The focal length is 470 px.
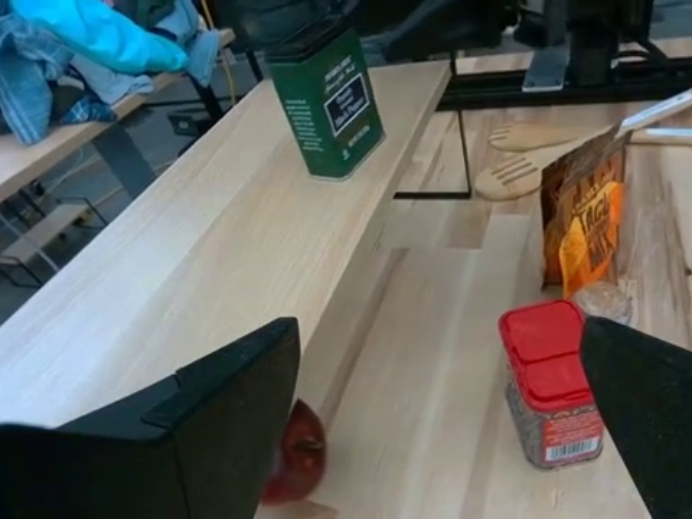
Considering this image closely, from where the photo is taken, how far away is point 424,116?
1.147 feet

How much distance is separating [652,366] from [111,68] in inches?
52.17

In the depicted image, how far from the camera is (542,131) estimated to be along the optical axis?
54.0cm

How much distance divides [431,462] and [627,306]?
0.163 m

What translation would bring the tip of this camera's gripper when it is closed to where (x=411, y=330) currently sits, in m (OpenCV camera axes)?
(0.034, 0.040, 0.281)

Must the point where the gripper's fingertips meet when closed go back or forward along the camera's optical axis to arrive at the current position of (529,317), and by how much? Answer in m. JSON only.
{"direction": "forward", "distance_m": 0.157}

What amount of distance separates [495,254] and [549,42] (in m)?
0.191

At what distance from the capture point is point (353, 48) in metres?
0.295

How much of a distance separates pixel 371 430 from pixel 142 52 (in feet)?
3.835

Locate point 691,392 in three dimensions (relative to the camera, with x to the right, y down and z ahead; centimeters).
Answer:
(5.4, 2.1, 6.7)

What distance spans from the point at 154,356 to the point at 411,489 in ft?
0.582

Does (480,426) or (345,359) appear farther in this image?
(345,359)

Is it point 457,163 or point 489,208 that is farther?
point 457,163

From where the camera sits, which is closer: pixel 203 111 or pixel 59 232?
pixel 59 232

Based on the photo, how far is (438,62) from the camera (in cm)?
40.9

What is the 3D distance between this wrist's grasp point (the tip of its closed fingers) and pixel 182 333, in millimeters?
170

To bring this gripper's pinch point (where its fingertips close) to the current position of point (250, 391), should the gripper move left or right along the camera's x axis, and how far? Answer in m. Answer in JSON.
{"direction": "left", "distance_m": 0.037}

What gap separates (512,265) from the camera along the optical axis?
0.408m

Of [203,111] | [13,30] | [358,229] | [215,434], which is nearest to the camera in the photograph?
[215,434]

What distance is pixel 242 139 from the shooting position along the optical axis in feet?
1.312

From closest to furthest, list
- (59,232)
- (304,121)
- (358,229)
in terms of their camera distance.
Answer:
(358,229) < (304,121) < (59,232)

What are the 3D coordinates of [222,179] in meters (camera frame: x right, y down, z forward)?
(-0.090, -0.059, 0.356)

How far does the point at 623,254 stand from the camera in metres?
0.379

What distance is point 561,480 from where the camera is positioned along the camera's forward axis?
0.269m

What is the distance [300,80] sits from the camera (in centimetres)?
27.8

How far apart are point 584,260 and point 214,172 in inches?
11.19

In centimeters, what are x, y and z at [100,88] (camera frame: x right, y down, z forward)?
(-56.4, -39.5, 114.0)
